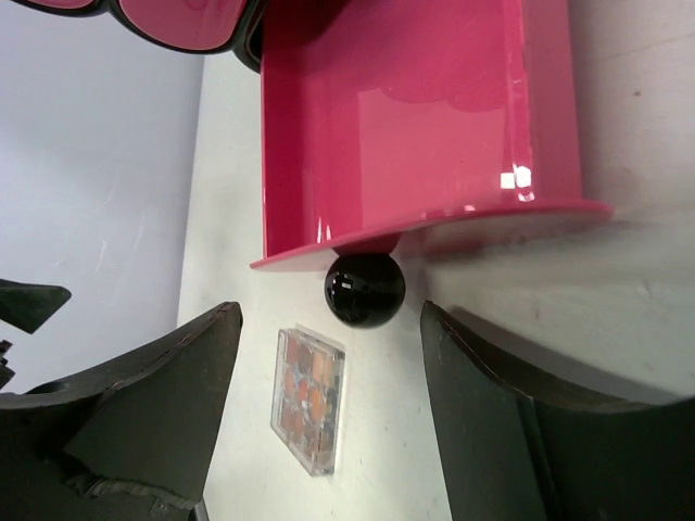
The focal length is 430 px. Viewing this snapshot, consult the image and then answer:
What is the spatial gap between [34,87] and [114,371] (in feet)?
2.743

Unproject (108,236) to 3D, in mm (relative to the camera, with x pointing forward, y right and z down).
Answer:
(778, -442, -57)

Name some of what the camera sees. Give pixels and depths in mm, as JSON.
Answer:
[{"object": "pulled-out pink drawer", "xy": [402, 119], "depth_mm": 173}]

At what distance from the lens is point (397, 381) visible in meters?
0.177

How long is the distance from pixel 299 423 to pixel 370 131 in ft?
0.573

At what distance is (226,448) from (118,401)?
38.6cm

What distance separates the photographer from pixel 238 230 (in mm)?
445

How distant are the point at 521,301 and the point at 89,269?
833mm

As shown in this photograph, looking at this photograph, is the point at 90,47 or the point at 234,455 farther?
the point at 90,47

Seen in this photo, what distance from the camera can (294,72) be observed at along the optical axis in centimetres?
23.8

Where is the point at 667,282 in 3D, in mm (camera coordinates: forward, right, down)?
(92, 70, 3)

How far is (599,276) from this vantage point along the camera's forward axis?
10.6cm

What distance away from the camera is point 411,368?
17.0cm

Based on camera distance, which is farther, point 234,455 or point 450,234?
point 234,455

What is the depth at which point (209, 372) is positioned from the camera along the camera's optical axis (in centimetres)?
11.9

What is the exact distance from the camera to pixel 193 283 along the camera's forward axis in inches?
26.77

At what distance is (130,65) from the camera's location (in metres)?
0.754

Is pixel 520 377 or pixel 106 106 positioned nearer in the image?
pixel 520 377
